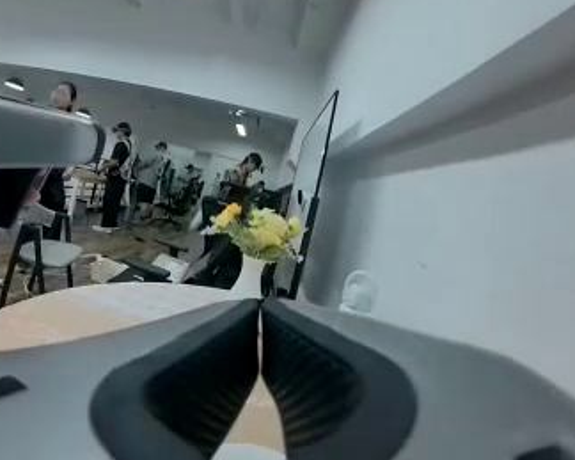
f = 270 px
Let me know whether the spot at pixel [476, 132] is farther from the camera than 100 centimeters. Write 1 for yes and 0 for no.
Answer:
0
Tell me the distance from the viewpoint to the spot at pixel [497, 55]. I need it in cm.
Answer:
~41.0 centimeters.
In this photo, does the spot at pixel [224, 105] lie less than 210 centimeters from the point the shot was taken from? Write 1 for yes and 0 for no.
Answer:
0
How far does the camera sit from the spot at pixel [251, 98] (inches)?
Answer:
~117.1 inches.
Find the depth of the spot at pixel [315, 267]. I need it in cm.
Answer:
~230.9 centimeters.
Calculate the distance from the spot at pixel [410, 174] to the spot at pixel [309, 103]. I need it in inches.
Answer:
~94.7 inches.
